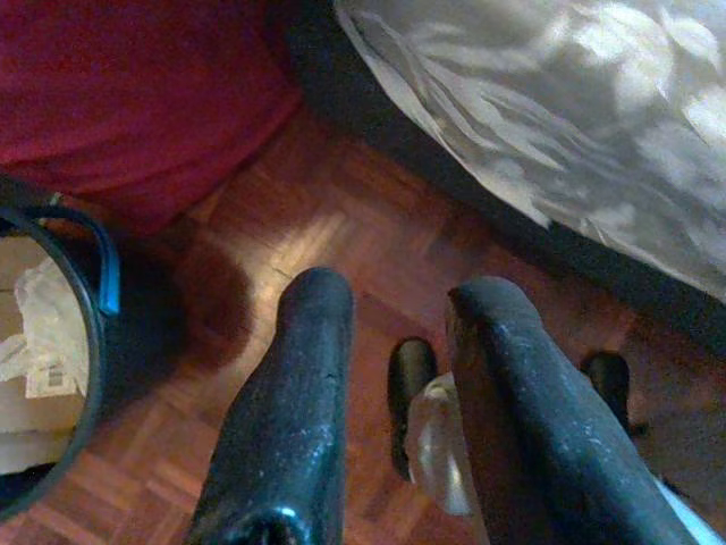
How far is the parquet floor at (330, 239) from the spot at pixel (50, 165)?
35.0 centimetres
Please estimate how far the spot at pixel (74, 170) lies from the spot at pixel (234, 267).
27.0 centimetres
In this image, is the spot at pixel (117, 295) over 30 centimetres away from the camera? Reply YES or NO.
YES
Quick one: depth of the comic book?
not found
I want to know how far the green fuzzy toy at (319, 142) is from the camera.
not in view
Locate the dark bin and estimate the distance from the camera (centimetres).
(69, 342), 49.8 centimetres
